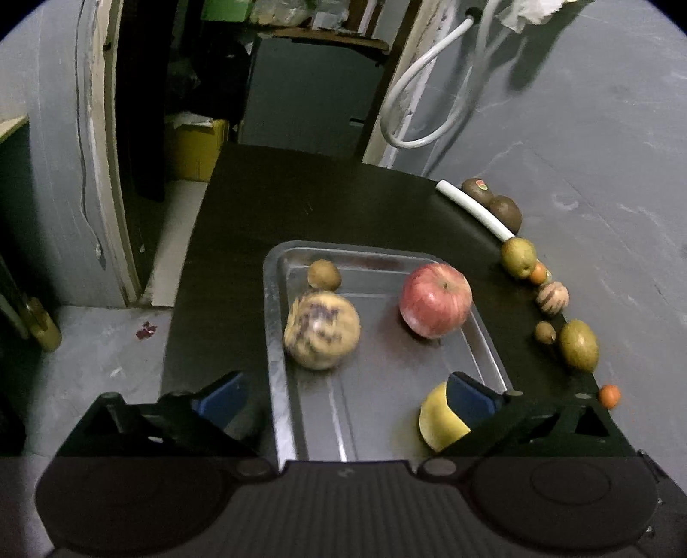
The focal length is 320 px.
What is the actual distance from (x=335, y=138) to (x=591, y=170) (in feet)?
2.936

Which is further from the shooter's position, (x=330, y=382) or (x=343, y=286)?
(x=343, y=286)

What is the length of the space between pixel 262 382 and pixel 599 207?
0.460 meters

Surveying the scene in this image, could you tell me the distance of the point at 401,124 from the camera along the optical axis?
686 millimetres

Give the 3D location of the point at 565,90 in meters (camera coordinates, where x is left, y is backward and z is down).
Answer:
(-0.352, -0.345, -0.331)

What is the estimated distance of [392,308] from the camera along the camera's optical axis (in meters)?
0.292

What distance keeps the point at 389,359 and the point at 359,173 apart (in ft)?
1.012

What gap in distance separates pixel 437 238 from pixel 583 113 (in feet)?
1.059

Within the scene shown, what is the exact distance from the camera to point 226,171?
36.7 cm

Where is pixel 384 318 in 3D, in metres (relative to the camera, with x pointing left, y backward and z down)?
(-0.032, -0.282, 0.021)

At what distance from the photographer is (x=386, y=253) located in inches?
12.66

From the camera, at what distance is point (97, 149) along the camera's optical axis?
20.96 inches

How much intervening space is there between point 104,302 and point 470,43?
1354 mm

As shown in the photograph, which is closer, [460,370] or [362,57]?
[460,370]

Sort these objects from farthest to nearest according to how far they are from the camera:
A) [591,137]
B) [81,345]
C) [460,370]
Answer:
1. [81,345]
2. [591,137]
3. [460,370]

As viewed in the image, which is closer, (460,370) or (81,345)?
(460,370)

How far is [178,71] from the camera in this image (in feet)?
3.368

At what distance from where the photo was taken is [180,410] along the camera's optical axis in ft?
0.271

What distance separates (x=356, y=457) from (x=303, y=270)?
0.170 meters

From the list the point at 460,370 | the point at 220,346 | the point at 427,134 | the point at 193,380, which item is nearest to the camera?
the point at 193,380

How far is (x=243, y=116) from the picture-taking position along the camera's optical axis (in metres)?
0.917

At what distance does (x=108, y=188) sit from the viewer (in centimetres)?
62.3

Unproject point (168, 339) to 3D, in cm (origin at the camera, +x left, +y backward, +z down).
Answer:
(13.3, -20.8, 3.4)
